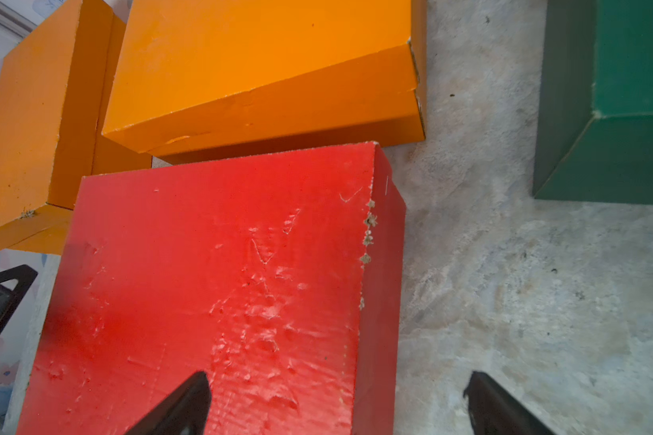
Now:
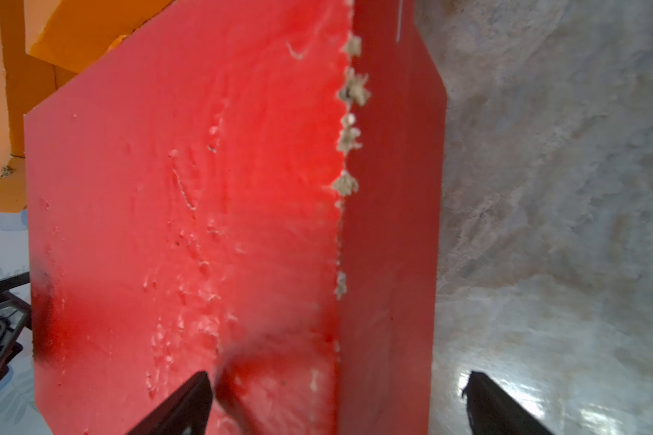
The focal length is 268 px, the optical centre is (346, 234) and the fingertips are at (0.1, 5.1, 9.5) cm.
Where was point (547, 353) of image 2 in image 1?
[467, 373]
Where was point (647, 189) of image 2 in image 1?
[509, 272]
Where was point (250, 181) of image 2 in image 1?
[311, 252]
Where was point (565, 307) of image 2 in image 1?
[475, 340]
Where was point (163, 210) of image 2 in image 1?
[238, 262]
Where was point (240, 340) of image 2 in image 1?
[294, 341]
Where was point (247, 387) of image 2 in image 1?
[296, 368]
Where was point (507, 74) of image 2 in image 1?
[438, 200]
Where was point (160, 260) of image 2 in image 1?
[230, 294]
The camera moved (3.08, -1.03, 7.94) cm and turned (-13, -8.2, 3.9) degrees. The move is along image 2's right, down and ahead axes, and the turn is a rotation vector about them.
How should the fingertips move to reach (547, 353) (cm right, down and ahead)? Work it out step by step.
In image 1: (467, 373)
Lens distortion: small, but non-square pixels can throw off triangulation
Estimated depth ≈ 14.0 cm
Right of the camera ≈ 10.6 cm
Down from the camera ≈ 5.8 cm
From the fingertips = (right, down, depth) - fingertips = (10.6, 5.8, 14.0) - (0.1, 5.1, 9.5) = (10.5, 0.7, 4.5) cm
Is that point where the fingertips would close? no
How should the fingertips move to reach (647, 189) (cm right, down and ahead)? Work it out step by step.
In image 1: (509, 272)
Lens distortion: small
Corrected for the turn = (509, 272) rotated by (13, 8.2, -3.9) degrees = (567, 198)
Shift in x = 567 - 647 = -80 px
Pixels from centre = 567 - 346 = 221 px
Depth = (focal length · move right - pixels from centre · move ahead) / shift = (268 · 3.08 - 221 · 7.94) / (-80) = (825.44 - 1754.74) / (-80) = -929.3 / (-80) = 11.6 cm
Right of the camera ≈ 13.1 cm
Down from the camera ≈ -1.8 cm
From the fingertips = (right, down, depth) - fingertips = (13.1, -1.8, 11.6) - (0.1, 5.1, 9.5) = (13.0, -6.9, 2.1) cm
Is that point where the fingertips would close? no
